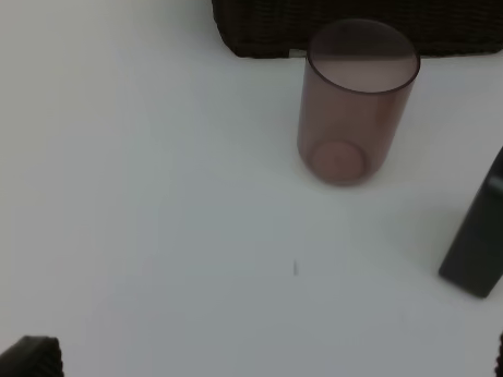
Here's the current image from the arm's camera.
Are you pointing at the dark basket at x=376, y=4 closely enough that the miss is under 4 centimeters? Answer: Nope
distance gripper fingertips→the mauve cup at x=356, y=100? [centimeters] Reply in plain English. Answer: Around 27.7 centimeters to the mauve cup at x=356, y=100.
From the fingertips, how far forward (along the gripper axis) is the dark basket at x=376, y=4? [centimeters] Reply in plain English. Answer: Still 38.6 centimeters.
